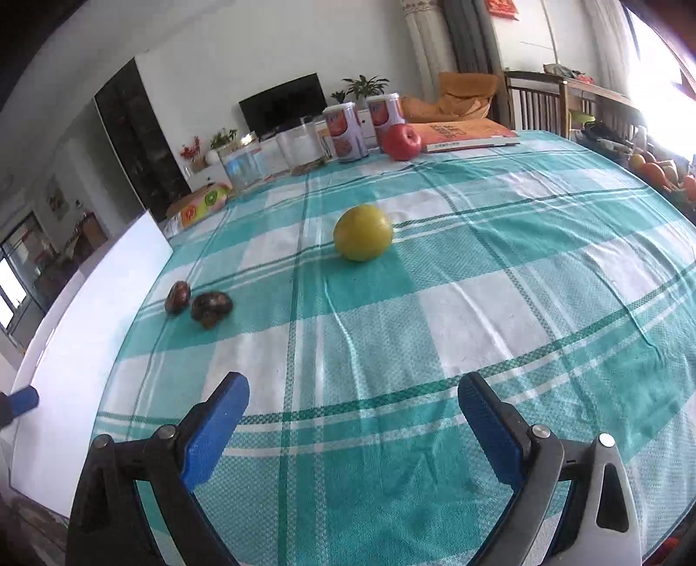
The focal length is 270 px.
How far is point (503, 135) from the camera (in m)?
0.382
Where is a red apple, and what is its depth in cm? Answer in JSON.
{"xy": [399, 144], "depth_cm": 38.4}
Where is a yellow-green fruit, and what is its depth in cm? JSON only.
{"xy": [363, 232], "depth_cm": 21.2}
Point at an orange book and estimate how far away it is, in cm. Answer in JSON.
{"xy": [438, 136], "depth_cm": 41.5}
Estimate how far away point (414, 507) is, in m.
0.098
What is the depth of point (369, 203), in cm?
32.0
